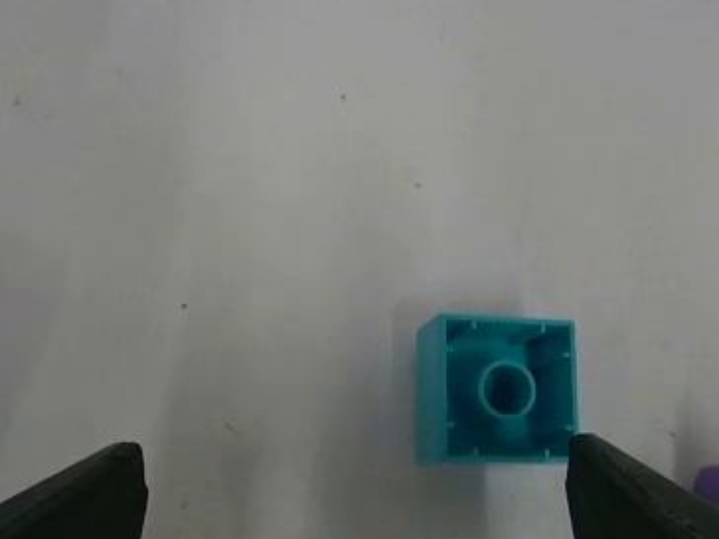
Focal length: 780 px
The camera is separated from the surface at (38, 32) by 18.9 centimetres.
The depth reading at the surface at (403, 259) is 19.3 centimetres.
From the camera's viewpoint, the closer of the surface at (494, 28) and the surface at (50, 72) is the surface at (50, 72).
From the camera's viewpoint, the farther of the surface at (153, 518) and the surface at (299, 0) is the surface at (299, 0).
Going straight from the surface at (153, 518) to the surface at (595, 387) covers 11.1 centimetres.
